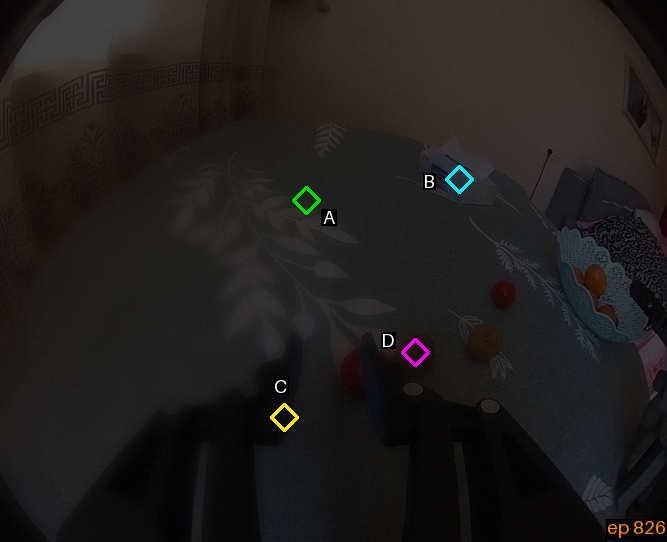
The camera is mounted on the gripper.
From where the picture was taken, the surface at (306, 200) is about 29 cm away.
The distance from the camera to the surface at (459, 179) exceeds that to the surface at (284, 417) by 27 cm.
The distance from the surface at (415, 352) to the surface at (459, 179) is 32 cm.
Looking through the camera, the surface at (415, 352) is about 14 cm away.
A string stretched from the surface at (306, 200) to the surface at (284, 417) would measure 25 cm.
